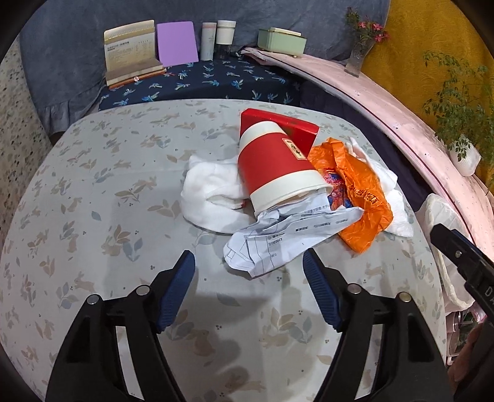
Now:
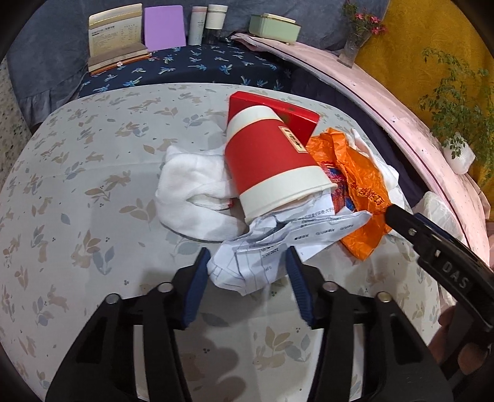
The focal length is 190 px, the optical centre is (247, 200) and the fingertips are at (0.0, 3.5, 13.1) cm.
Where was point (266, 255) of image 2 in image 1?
[272, 243]
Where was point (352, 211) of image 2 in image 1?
[347, 208]
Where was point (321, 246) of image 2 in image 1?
[320, 238]
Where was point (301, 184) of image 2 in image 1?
[299, 184]
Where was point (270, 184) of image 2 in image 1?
[274, 185]
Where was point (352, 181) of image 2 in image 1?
[350, 184]
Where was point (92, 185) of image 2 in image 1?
[121, 188]
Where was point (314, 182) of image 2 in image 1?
[310, 182]
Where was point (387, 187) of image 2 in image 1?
[383, 189]
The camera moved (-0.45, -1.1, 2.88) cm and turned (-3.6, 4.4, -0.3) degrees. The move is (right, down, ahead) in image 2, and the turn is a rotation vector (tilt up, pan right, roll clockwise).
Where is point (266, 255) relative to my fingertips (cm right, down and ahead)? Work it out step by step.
In image 1: (272, 243)
Lens distortion: small
Without the rotation = (272, 243) rotated by (3.6, -4.4, 0.3) degrees = (257, 230)
Disparity in y = 230 - 255 = -25 px
Pixels from centre = 230 - 200 = 30 px
Depth = (focal length * move down - pixels from centre * move ahead) / disparity = (190 * (-1.1) - 30 * 2.88) / (-25) = (-209 - 86.4) / (-25) = -295.4 / (-25) = 11.8 cm
Right of the camera = (x - centre x) * depth / focal length = (266 - 247) * 11.8 / 190 = 1.2 cm
Down from the camera = (y - centre y) * depth / focal length = (255 - 200) * 11.8 / 190 = 3.4 cm
Offset = (right, down, depth) - fingertips = (1.2, 3.4, 11.8) - (0.0, 3.5, 13.1) = (1.2, -0.1, -1.3) cm
Between the fingers? yes
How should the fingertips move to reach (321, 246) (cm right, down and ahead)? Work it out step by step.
In image 1: (320, 238)
Lens distortion: small
Without the rotation = (320, 238) rotated by (3.6, -4.4, 0.3) degrees = (303, 225)
Disparity in y = 225 - 246 = -21 px
Pixels from centre = 225 - 200 = 25 px
Depth = (focal length * move down - pixels from centre * move ahead) / disparity = (190 * (-1.1) - 25 * 2.88) / (-21) = (-209 - 72) / (-21) = -281 / (-21) = 13.4 cm
Right of the camera ~ 5.6 cm
Down from the camera ~ 3.5 cm
Offset = (right, down, depth) - fingertips = (5.6, 3.5, 13.4) - (0.0, 3.5, 13.1) = (5.6, 0.0, 0.3) cm
Between the fingers? no
